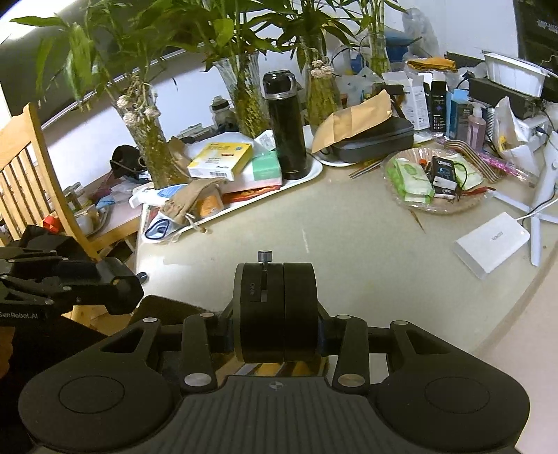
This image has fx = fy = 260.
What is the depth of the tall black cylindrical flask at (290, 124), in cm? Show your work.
Physical size ≈ 6.6 cm
Edge pixels: (271, 128), (303, 122)
Size in the image = √((303 − 271)² + (128 − 122)²) = 33 px
Distance from the camera = focal length × physical size / size in the image = 260 × 6.6 / 33 = 52.0 cm
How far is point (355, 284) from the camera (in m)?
0.354
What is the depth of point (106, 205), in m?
0.897
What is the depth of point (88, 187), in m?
0.956
